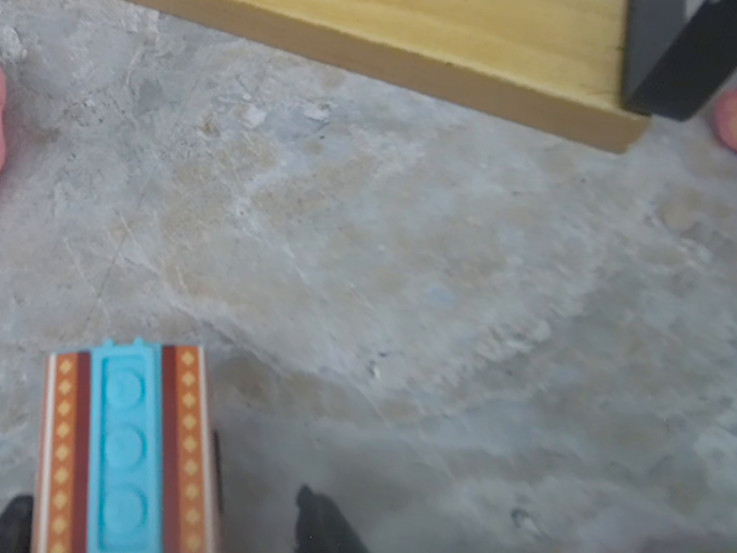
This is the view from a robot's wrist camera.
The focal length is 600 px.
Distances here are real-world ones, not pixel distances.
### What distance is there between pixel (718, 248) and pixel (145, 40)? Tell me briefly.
Best guess: 14.4 centimeters.

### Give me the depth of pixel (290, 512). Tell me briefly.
Around 11.6 centimeters.

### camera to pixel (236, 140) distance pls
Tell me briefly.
Approximately 14.7 centimeters.

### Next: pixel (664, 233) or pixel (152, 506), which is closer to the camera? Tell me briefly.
Pixel (152, 506) sits closer.

